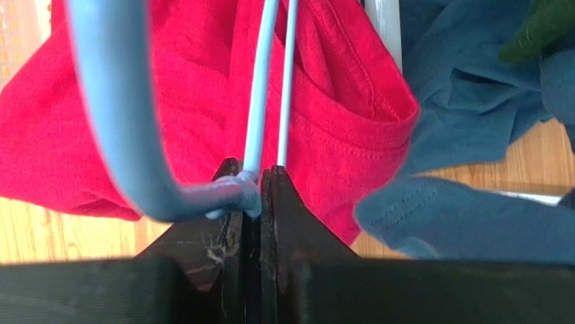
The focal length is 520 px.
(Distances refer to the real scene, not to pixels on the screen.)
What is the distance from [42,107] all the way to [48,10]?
4.69 inches

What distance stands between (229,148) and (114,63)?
0.205 meters

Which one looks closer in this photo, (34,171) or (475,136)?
(34,171)

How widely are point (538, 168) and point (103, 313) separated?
1.279ft

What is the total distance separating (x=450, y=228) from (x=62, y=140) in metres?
0.185

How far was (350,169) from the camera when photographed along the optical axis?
24.4 cm

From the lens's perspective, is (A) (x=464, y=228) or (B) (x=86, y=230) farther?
(B) (x=86, y=230)

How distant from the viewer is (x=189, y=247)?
0.087 meters

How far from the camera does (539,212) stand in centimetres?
17.2

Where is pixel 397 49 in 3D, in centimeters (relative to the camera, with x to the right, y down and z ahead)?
(5.4, -5.6, 25.8)

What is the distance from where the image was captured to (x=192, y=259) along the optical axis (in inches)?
3.23

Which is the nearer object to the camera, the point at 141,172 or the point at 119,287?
the point at 119,287

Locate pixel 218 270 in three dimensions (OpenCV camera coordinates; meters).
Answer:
(-0.010, 0.015, 0.076)

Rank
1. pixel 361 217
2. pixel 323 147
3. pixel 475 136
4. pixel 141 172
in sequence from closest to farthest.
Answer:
pixel 141 172 < pixel 361 217 < pixel 323 147 < pixel 475 136

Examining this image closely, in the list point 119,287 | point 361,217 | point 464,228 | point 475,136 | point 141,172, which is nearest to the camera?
point 119,287

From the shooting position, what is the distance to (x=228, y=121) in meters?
0.262

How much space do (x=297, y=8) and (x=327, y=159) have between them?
77mm

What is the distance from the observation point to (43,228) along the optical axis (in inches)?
14.79

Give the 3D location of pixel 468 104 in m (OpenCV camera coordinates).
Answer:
(0.112, -0.036, 0.329)

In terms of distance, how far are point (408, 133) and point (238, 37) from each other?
10.9 cm

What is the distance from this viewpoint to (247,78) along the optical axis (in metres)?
0.264

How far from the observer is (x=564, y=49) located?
0.717 ft

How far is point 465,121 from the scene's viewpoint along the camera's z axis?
34.5 centimetres
